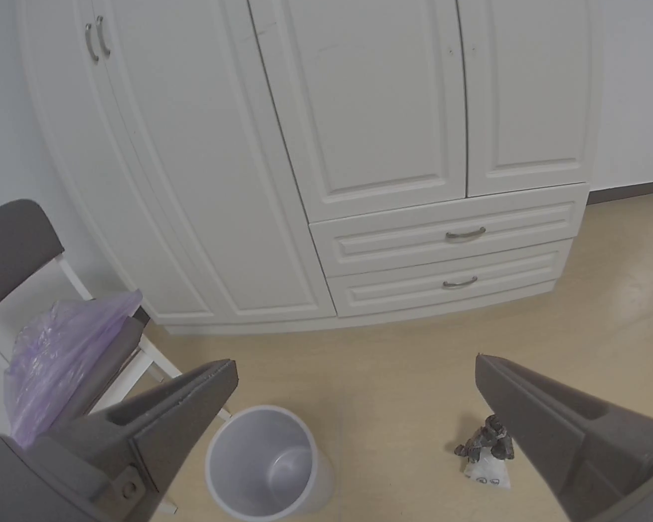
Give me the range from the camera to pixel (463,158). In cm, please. 50.7
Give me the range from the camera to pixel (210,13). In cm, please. 35.8
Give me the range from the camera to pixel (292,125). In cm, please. 49.9
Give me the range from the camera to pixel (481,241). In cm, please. 63.2
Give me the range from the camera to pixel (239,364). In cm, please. 89.2
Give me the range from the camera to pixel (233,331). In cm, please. 99.7
